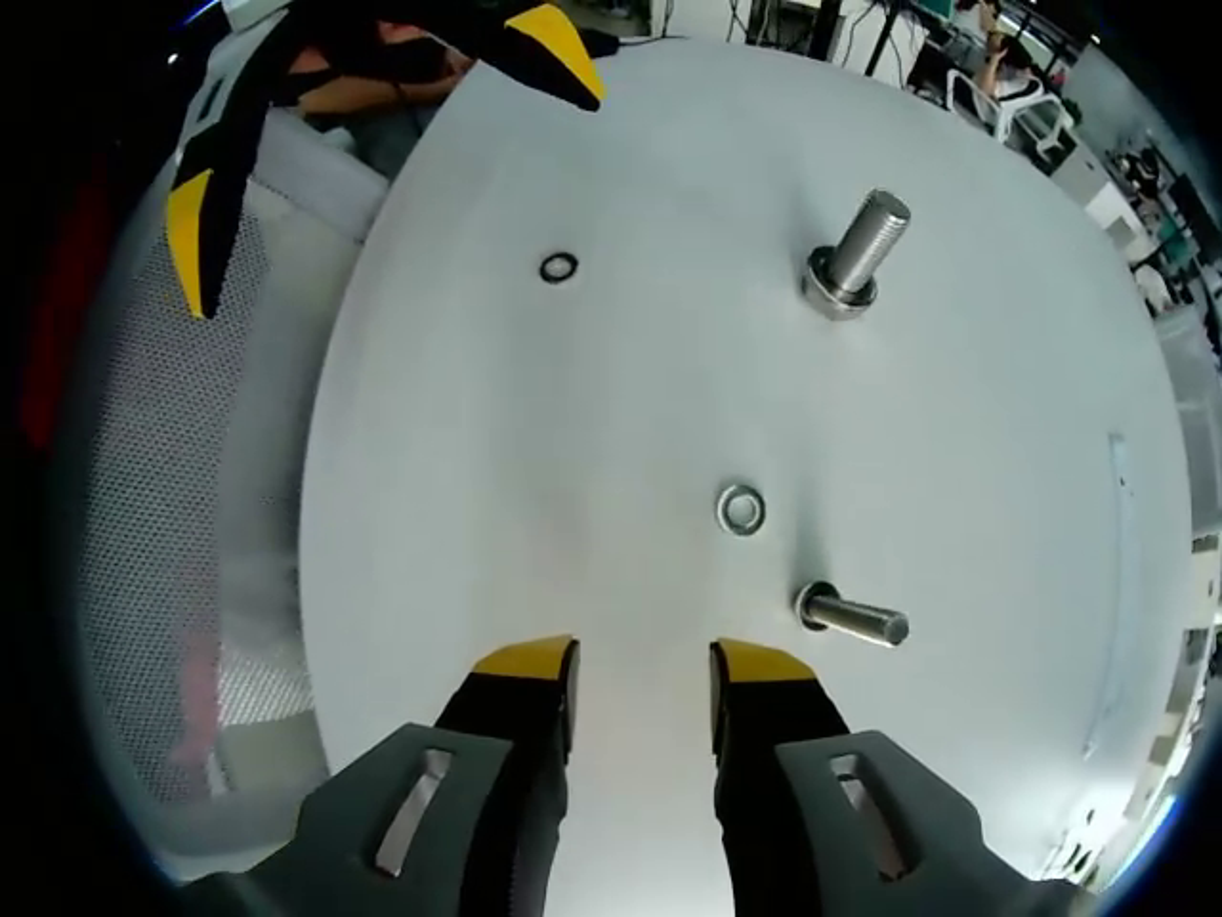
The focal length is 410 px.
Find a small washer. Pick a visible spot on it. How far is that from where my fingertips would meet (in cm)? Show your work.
Where the fingertips would meet: at (637, 652), depth ≈ 12.5 cm
Small washer: at (739, 505), depth ≈ 14.8 cm
Forward = object depth − fingertip depth = 14.8 − 12.5 = 2.3 cm
Right of the fingertips ≈ 3.9 cm
Down from the fingertips ≈ -4.7 cm
Distance = √(forward² + right² + down²) = √(2.3² + 3.9² + (-4.7)²) = 6.5 cm
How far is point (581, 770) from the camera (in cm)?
12.9
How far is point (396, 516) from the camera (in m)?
0.154
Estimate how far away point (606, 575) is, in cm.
14.6
